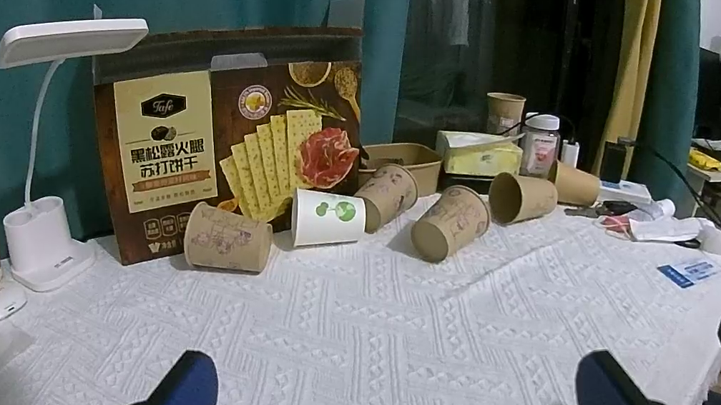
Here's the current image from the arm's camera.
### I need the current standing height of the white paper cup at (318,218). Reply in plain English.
It's 0.063 metres tall.

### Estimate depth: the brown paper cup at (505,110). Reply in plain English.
The camera is 0.786 metres from the brown paper cup at (505,110).

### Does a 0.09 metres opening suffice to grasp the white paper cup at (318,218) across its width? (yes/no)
yes

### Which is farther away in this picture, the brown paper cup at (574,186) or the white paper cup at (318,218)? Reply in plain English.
The more distant is the brown paper cup.

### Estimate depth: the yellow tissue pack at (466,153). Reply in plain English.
Estimated at 0.679 metres.

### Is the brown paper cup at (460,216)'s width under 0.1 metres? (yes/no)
yes

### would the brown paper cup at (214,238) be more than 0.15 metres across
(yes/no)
no

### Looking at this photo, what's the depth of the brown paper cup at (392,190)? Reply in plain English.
0.577 metres, roughly.

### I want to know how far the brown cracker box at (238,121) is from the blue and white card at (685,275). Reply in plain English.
My estimate is 0.609 metres.

